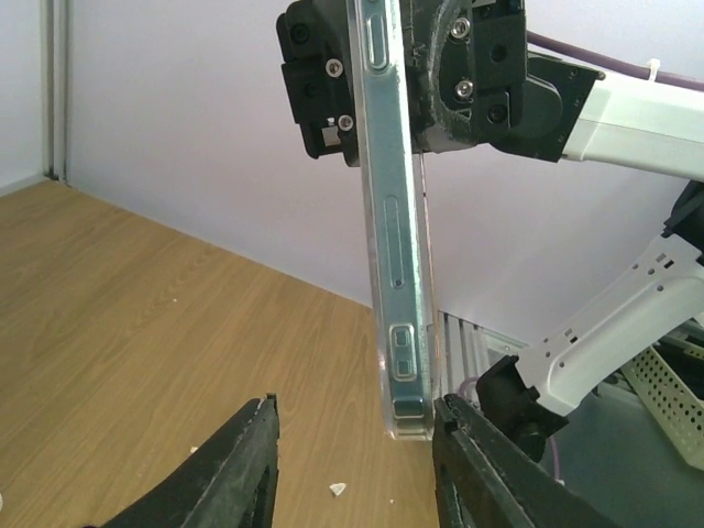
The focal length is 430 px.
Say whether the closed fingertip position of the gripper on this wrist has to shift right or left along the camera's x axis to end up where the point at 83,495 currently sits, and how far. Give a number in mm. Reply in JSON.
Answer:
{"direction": "left", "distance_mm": 223}

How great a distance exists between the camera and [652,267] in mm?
386

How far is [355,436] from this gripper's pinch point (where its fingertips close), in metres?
0.438

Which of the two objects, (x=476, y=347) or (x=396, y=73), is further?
(x=476, y=347)

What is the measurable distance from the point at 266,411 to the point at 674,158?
1.092 ft

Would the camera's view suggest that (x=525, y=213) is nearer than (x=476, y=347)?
Yes

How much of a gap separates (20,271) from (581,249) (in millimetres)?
795

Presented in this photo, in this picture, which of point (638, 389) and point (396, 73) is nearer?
point (396, 73)

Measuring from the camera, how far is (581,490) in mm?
553

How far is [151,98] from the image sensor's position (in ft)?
2.220

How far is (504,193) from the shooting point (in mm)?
666

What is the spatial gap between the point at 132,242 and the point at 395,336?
65.4cm

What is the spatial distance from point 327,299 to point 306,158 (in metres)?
0.228

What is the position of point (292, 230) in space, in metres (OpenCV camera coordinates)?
(-0.101, -0.066, 0.750)

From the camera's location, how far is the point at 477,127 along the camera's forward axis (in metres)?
0.178

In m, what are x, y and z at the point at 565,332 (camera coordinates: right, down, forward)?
(0.216, 0.064, 0.431)

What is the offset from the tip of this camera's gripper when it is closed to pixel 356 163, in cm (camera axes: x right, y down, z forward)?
(0.2, -7.7, 8.1)

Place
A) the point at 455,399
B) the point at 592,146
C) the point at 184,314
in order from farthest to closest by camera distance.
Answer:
the point at 184,314 > the point at 592,146 > the point at 455,399

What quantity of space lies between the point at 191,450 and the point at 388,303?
1.326 ft

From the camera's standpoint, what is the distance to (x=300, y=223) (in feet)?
2.435

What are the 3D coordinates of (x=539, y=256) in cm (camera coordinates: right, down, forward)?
(31.1, -1.9, 70.7)

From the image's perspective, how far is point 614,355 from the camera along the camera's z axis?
0.400 m

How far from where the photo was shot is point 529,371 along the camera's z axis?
1.445ft

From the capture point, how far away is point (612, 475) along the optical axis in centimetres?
59.4

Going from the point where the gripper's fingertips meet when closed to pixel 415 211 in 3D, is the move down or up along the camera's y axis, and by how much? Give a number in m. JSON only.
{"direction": "up", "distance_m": 0.046}

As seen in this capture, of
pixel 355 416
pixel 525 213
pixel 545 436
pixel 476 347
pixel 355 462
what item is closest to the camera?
pixel 545 436

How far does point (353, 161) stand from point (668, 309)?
0.346 metres
